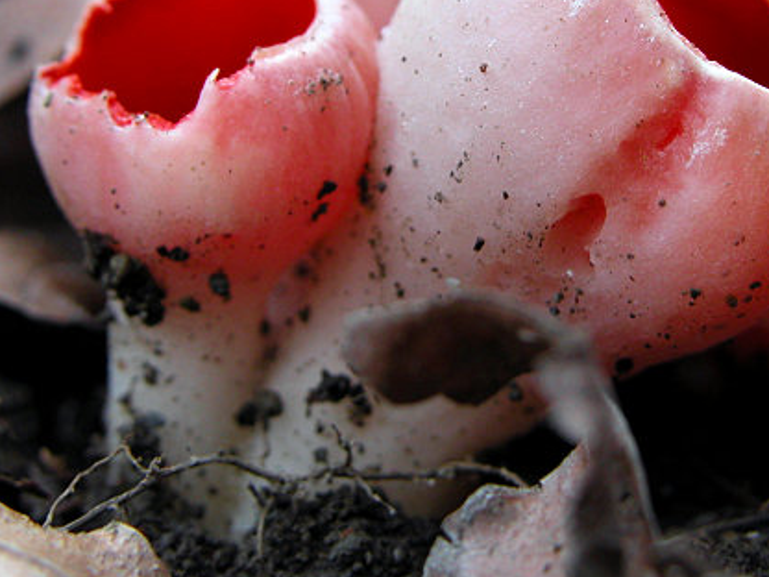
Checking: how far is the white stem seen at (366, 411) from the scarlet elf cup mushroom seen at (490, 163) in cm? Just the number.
2

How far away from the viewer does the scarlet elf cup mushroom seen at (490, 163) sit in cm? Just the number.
10

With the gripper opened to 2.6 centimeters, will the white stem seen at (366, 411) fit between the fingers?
Yes.

